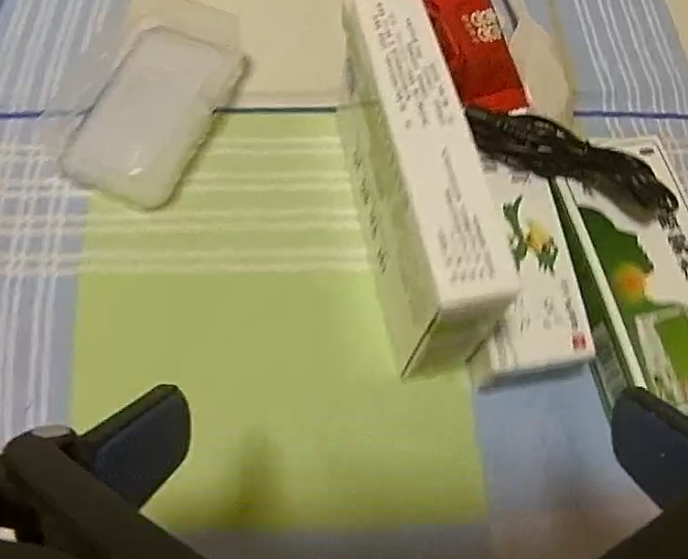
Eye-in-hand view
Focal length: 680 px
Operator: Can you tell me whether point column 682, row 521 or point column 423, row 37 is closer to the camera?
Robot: point column 682, row 521
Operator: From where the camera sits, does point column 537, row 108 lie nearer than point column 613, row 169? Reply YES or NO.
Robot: NO
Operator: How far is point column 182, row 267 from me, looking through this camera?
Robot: 0.259 m
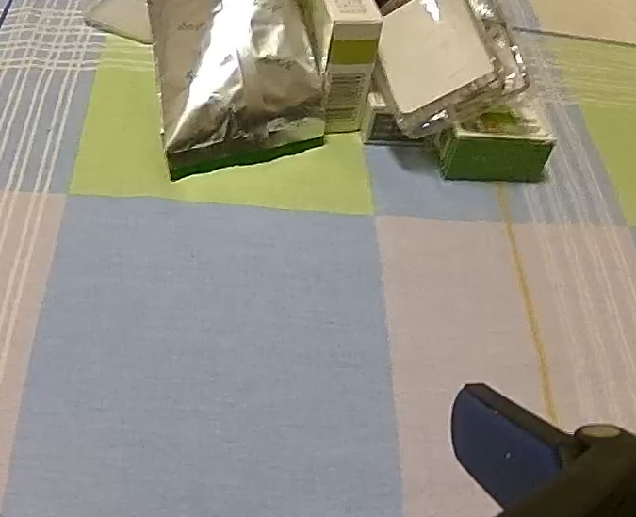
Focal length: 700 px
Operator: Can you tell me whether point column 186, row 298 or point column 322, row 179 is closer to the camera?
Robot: point column 186, row 298
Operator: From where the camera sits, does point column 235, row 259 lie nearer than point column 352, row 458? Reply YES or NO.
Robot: NO
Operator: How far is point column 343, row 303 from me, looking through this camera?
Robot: 0.306 m
